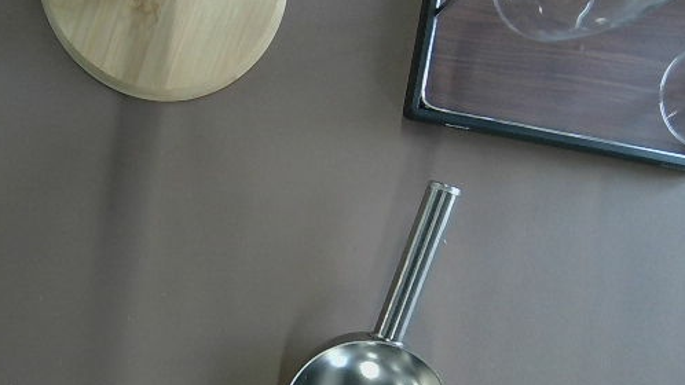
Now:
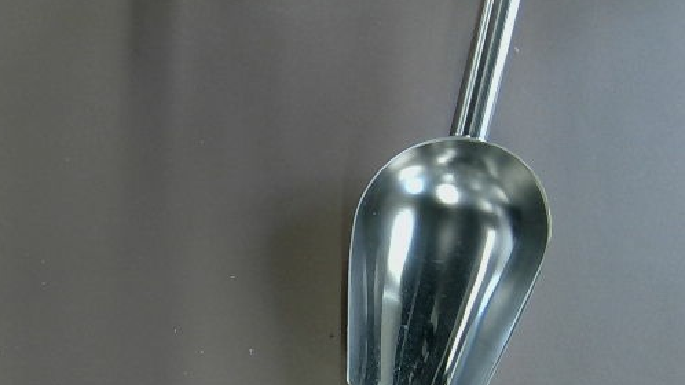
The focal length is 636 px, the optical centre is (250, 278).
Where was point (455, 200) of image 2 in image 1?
[376, 375]
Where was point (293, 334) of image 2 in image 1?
out of view
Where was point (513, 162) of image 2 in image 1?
[423, 365]
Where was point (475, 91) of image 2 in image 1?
[399, 302]
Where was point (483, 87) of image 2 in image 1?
[406, 301]
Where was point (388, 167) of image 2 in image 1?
[321, 354]
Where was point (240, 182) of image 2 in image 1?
[193, 332]
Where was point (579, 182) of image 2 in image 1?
[484, 359]
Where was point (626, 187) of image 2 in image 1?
[522, 368]
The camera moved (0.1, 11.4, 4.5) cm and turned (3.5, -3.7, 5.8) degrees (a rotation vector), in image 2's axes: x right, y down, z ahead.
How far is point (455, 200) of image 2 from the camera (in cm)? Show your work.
Match in image 1: (376, 375)
Lens distortion: small
Corrected for the turn = (376, 375) rotated by (-3.5, 3.7, -5.8) degrees = (432, 401)
Shift in y = 401 - 200 = 201 px
Pixels from centre = 401 - 278 = 123 px
Depth = (focal length · move down - pixels from centre · move ahead) / shift = (636 · 11.4 - 123 · 4.5) / 201 = (7250.4 - 553.5) / 201 = 6696.9 / 201 = 33.3 cm
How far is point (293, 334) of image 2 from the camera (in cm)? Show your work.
Match in image 1: out of view, so can't triangulate
Estimated depth ≈ 35.3 cm
